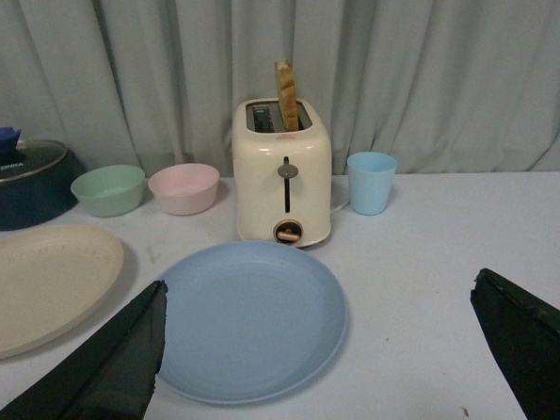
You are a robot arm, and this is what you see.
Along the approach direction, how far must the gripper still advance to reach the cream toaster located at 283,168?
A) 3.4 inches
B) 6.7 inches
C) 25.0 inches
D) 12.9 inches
D
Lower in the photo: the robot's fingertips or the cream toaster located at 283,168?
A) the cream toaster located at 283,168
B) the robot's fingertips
B
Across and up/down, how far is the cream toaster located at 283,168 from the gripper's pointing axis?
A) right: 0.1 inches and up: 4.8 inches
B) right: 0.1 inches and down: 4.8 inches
B
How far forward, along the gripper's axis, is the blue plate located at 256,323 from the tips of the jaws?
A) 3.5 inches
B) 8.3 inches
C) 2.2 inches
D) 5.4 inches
B
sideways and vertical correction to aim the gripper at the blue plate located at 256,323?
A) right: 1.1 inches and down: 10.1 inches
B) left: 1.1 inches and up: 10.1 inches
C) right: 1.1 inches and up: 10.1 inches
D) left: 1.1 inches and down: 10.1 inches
D
